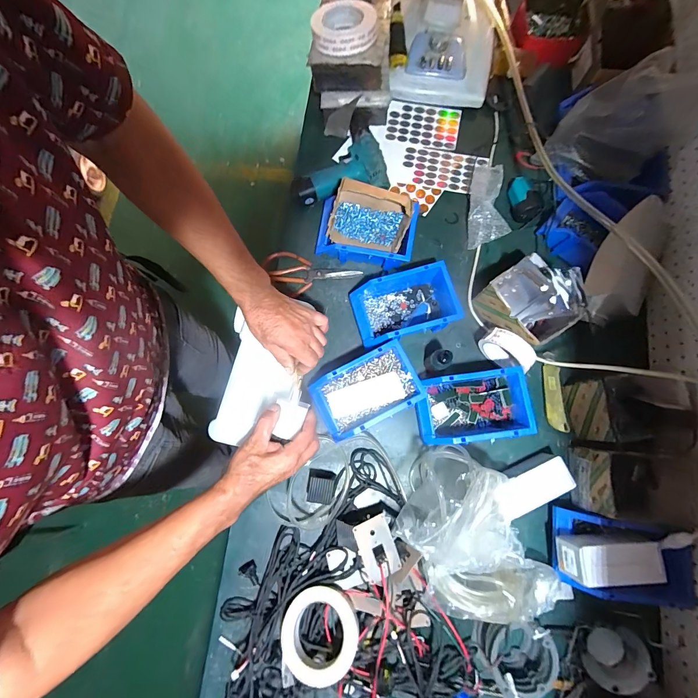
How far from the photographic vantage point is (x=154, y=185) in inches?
13.66

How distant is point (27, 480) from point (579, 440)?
742 mm

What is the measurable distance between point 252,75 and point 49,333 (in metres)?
1.928

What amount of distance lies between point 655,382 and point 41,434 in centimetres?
82.7

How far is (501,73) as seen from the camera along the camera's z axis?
2.502 ft

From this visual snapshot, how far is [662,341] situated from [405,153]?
633 millimetres

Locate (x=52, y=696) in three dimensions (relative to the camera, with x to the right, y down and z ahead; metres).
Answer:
(-1.040, 1.220, 1.164)

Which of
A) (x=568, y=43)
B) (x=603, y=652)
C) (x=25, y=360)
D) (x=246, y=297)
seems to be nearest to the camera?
(x=25, y=360)

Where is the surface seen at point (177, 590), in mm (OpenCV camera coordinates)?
(-637, 898, 1232)

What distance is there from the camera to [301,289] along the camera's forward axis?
0.675 m

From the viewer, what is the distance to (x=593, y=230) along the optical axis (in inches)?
26.67

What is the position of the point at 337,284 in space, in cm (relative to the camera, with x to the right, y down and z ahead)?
(-2.4, -13.2, 67.5)

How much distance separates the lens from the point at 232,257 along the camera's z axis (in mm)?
413

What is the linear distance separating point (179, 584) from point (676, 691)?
4.586ft

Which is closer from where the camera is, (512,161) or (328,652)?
(328,652)

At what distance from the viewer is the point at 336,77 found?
0.681 metres

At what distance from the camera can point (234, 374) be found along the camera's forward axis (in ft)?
1.754

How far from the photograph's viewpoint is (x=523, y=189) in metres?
0.691

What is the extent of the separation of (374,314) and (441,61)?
0.575 meters

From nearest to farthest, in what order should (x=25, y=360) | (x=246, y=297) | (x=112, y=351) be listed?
(x=25, y=360) < (x=112, y=351) < (x=246, y=297)

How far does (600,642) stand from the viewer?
0.507m

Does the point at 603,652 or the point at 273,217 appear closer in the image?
the point at 603,652

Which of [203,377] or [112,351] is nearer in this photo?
[112,351]
